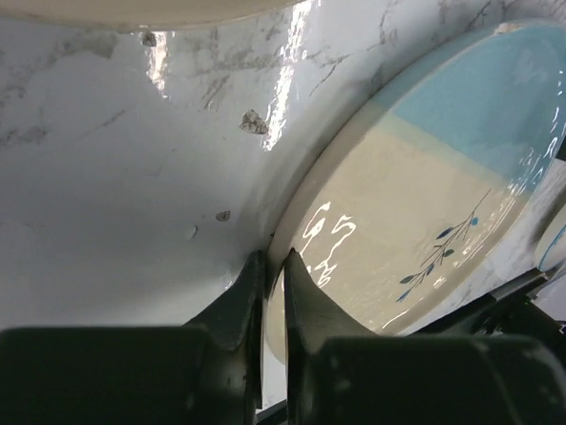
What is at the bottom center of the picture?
Black gripper fingers
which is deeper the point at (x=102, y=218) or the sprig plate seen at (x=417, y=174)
sprig plate seen at (x=417, y=174)
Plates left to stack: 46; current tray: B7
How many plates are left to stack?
There are 46 plates left to stack.
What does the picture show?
A black gripper is at the edge of a cream and light-blue plate with a leafy sprig design, on a shiny white marbled surface.
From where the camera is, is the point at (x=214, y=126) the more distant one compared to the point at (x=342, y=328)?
Yes.
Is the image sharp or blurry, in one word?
Blurry
